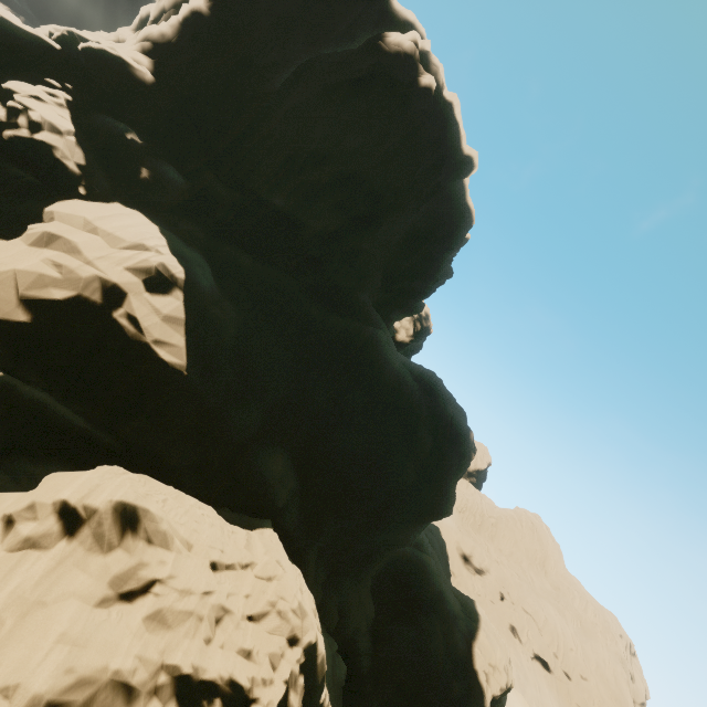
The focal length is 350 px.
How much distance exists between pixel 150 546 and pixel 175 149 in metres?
24.0

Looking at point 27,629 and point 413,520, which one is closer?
point 27,629

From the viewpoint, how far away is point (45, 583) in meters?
9.32

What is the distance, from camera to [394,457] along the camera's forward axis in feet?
91.6

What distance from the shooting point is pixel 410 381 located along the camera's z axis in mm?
34438

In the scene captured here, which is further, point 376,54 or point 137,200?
point 376,54

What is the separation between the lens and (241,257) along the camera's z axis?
25.7 meters

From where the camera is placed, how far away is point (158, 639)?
10.8 metres

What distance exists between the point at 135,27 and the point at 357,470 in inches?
1492

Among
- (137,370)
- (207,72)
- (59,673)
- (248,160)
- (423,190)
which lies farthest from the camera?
(423,190)

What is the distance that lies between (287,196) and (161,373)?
18520 millimetres

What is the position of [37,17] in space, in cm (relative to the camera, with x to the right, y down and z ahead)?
(-7011, -7452, 7831)

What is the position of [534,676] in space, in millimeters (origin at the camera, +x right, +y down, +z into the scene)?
(27639, 49445, 54094)

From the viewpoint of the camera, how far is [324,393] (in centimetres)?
2933

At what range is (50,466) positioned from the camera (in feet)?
54.5

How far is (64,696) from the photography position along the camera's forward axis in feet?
27.7

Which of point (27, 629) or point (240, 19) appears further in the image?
point (240, 19)

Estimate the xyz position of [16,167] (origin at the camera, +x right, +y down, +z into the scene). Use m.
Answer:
(-16.71, -9.21, 17.50)

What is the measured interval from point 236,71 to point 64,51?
9.39m

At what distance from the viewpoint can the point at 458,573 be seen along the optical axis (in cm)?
6806

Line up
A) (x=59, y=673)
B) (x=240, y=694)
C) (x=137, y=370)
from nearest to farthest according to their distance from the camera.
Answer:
(x=59, y=673) → (x=240, y=694) → (x=137, y=370)

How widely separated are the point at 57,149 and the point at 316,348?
1902 centimetres

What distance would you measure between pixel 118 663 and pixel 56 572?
295cm
